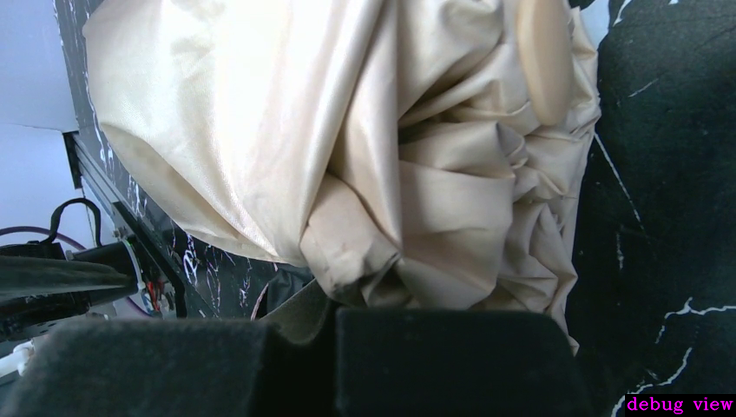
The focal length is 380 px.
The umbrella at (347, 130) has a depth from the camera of 6.7 cm.
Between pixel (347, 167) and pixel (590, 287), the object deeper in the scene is pixel (590, 287).
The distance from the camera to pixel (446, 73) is 6.7 cm.
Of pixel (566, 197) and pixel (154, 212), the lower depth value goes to pixel (566, 197).
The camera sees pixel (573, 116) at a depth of 8.0 cm.
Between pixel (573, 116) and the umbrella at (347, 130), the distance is 5.0 cm.
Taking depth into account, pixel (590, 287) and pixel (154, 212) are 37.6 cm apart.
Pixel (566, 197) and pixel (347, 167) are 5.1 cm apart.
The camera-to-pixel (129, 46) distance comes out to 9.6 cm.
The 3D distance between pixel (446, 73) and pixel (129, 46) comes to 8.3 cm.
